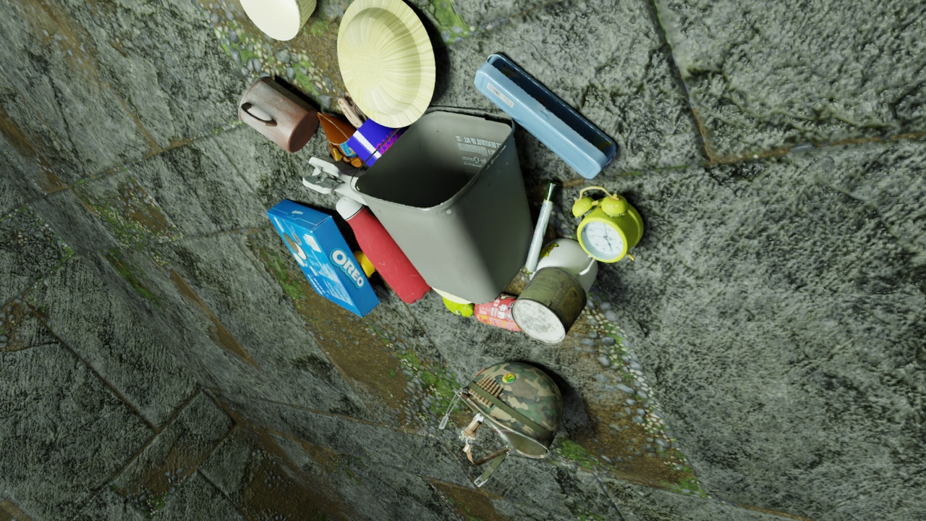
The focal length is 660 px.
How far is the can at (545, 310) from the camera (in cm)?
97.9
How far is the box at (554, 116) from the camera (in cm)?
87.3
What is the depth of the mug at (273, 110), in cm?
111.7
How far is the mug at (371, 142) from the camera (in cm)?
105.9
